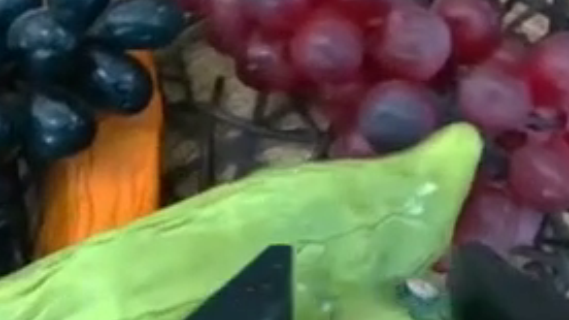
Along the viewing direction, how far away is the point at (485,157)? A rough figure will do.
roughly 17 centimetres
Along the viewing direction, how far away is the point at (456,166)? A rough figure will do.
roughly 14 centimetres
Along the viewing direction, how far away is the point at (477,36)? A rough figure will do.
roughly 17 centimetres
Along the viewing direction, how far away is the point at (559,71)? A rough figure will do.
roughly 17 centimetres
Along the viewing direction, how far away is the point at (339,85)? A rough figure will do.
roughly 17 centimetres
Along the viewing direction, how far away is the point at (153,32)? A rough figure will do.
roughly 17 centimetres
